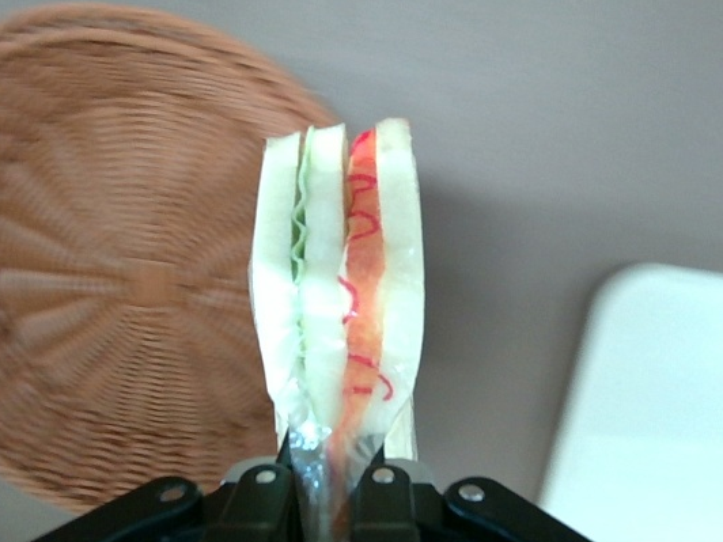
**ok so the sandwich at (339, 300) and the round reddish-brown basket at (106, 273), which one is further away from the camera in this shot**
The round reddish-brown basket

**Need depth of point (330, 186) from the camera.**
Around 147 millimetres

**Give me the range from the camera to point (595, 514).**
Around 361 millimetres

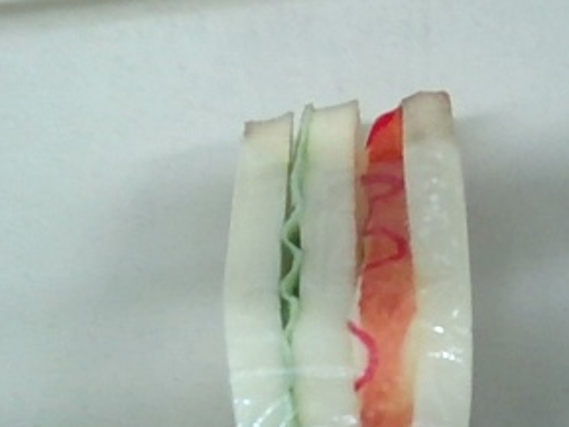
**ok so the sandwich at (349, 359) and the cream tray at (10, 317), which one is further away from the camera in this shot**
The cream tray

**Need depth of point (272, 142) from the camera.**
Around 144 millimetres

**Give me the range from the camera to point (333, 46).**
Around 214 millimetres

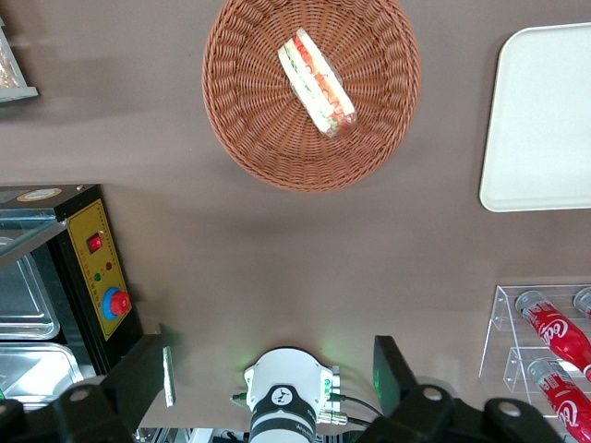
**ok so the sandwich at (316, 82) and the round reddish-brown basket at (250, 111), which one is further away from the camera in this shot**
The round reddish-brown basket

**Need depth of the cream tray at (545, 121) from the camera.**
Around 530 millimetres

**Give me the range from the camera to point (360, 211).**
Around 609 millimetres

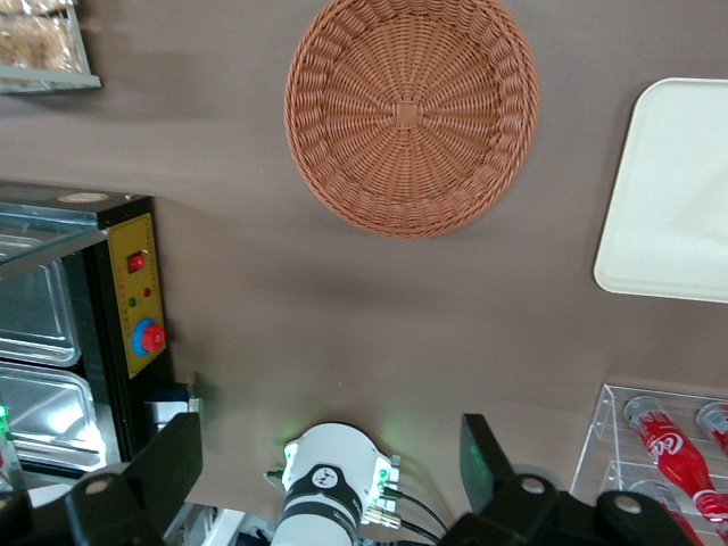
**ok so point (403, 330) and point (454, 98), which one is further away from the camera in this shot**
Point (403, 330)

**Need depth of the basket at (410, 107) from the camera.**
Around 548 millimetres

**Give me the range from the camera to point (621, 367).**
Around 643 millimetres

